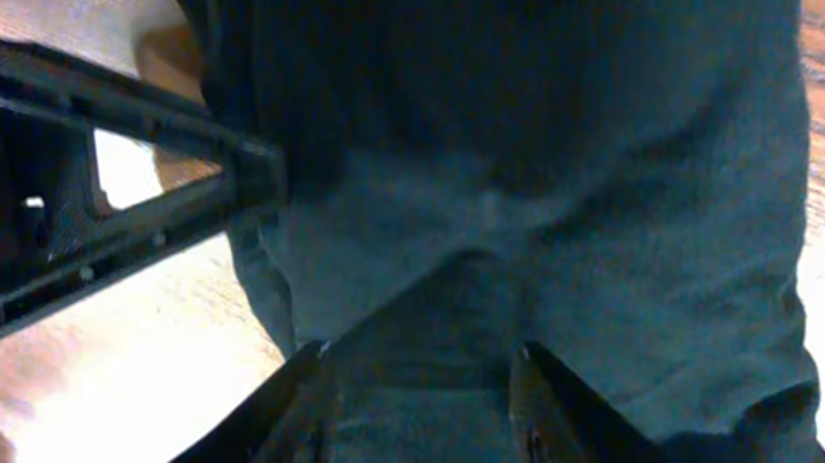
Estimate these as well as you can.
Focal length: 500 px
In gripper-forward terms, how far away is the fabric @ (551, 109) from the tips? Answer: Around 2.1 inches.
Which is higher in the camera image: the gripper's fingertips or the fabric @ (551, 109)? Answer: The fabric @ (551, 109).
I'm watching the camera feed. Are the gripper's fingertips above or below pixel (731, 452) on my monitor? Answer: Above.
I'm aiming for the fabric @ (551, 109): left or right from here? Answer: Right.
